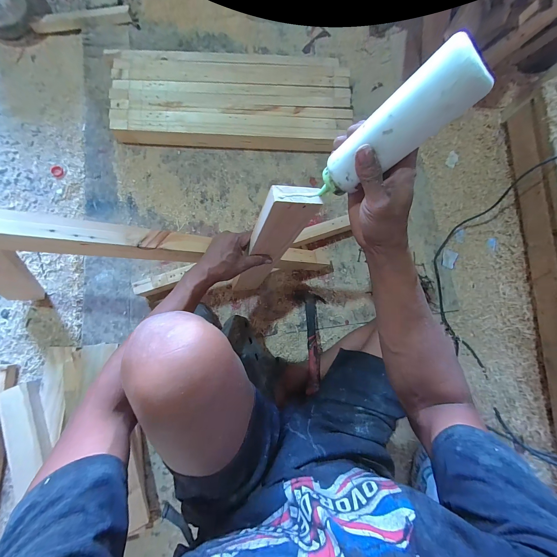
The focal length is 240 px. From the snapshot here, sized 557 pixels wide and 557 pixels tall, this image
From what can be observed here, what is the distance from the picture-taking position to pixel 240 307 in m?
0.720

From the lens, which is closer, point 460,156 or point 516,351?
point 516,351

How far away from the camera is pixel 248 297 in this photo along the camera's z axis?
28.73 inches

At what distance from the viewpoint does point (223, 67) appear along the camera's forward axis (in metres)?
0.763

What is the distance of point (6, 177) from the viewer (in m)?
0.738

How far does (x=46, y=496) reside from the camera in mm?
223

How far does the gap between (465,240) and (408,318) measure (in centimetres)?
65.9

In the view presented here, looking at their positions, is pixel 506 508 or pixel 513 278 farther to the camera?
pixel 513 278

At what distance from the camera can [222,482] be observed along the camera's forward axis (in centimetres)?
32.4

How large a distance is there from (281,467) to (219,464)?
0.144 m

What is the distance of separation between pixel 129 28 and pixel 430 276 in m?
1.272

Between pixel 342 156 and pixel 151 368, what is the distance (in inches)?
11.77

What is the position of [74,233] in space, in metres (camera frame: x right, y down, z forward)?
(-0.315, -0.069, 0.374)

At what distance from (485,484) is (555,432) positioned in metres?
0.709

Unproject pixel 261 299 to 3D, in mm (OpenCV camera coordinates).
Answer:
(-50, 63, 728)

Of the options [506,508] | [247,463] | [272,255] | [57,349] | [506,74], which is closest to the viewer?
[506,508]

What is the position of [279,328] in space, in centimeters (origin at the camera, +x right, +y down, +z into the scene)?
(0.2, 14.6, 71.9)

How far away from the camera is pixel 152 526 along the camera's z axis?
2.014 ft

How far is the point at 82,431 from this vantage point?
28.4cm

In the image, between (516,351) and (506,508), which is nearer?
(506,508)

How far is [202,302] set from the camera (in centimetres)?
70.8

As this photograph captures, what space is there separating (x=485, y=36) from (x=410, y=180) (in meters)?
0.916

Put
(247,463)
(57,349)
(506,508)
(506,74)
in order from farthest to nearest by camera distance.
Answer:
1. (506,74)
2. (57,349)
3. (247,463)
4. (506,508)
